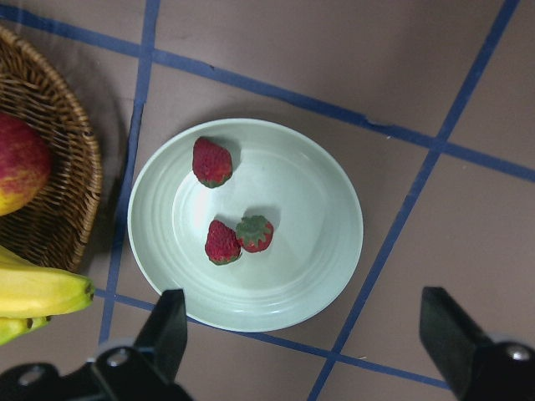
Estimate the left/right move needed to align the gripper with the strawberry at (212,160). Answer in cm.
6.2 to the left
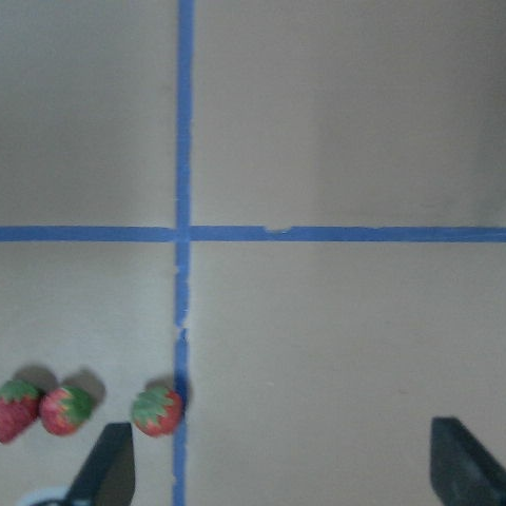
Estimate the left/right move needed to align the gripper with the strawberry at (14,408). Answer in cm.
15.7 to the left
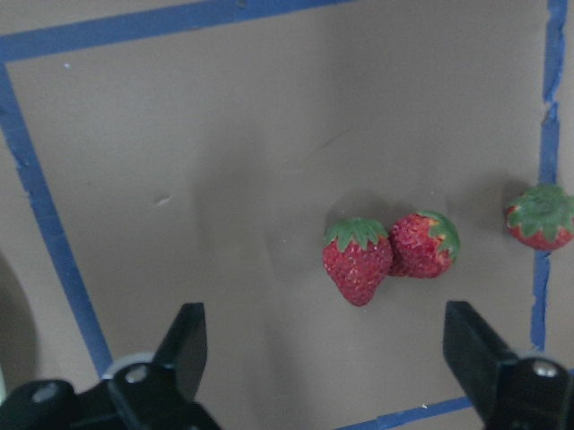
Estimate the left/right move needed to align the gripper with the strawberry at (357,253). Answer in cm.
1.5 to the right
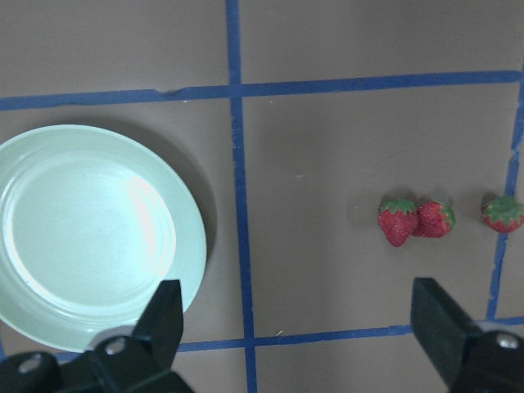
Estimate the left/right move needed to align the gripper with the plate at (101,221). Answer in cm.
15.7 to the left
